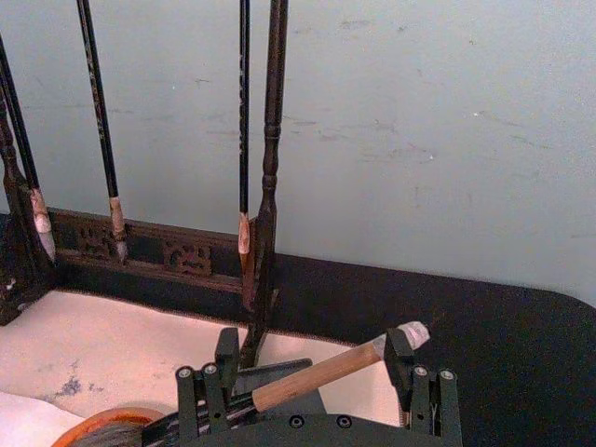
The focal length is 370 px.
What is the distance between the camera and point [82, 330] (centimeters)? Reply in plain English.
The z-distance from the camera to point [82, 330] is 35.9 cm.
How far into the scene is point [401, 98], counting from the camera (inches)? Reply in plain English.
Point [401, 98] is at a depth of 15.7 in.
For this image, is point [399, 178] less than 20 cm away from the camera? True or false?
false
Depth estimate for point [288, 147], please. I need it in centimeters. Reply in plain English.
The estimated depth of point [288, 147] from the camera is 44.8 cm.
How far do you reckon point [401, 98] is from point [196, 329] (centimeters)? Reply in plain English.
As the crow flies, point [401, 98] to point [196, 329] is 32.7 cm.
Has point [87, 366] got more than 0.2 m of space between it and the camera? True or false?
true
